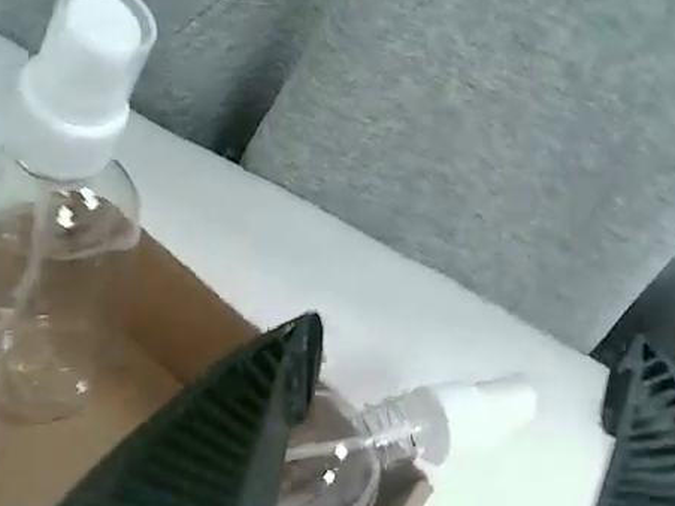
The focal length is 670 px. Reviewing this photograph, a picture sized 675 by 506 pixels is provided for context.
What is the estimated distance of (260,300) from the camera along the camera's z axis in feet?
0.94

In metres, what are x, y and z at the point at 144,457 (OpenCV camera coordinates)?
(-0.026, 0.027, 0.092)

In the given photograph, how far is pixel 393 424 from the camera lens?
7.91 inches

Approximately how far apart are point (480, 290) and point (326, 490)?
0.16 m

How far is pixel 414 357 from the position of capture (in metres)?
0.29

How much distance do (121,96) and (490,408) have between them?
14.7cm

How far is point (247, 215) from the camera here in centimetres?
31.3

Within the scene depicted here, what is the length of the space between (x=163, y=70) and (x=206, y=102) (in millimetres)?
25

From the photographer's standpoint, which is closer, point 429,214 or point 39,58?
point 39,58

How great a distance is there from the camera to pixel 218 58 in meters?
0.33

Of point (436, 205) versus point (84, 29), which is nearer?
point (84, 29)

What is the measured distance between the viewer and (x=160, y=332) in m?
0.24

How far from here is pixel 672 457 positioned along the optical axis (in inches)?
3.59

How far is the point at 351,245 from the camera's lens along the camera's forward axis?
12.61 inches

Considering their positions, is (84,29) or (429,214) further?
(429,214)

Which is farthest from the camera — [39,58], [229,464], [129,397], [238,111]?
[238,111]

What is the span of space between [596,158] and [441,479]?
13.6cm

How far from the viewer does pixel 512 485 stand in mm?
263

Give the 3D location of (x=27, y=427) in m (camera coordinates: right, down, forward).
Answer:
(-0.099, 0.056, 0.223)

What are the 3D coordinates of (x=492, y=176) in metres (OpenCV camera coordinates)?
(0.065, -0.032, 0.279)

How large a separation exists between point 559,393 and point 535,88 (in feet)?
0.45

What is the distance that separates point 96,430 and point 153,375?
0.087 feet

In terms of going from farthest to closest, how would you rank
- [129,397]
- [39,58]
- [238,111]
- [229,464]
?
1. [238,111]
2. [129,397]
3. [39,58]
4. [229,464]
